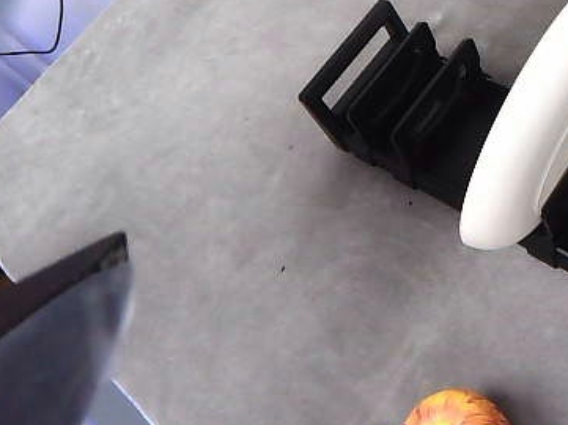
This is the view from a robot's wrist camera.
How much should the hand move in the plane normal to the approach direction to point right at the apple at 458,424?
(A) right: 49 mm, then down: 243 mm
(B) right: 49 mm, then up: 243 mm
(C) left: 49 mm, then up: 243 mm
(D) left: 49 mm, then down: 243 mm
A
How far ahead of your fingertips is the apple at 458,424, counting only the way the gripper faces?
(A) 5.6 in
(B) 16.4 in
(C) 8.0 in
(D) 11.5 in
C
